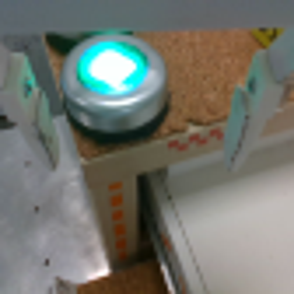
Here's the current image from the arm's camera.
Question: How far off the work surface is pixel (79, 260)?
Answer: approx. 0.000 metres

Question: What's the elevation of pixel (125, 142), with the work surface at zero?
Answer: approx. 0.450 metres

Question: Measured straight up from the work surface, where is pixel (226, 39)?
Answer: approx. 0.452 metres

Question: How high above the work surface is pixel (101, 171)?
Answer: approx. 0.430 metres

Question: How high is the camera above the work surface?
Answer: approx. 0.657 metres

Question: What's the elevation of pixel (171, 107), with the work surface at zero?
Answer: approx. 0.452 metres

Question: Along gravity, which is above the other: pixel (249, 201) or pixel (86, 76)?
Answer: pixel (86, 76)

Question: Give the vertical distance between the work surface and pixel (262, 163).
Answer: approx. 0.337 metres

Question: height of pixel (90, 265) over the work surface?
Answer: approx. 0.000 metres

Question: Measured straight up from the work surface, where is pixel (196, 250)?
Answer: approx. 0.338 metres

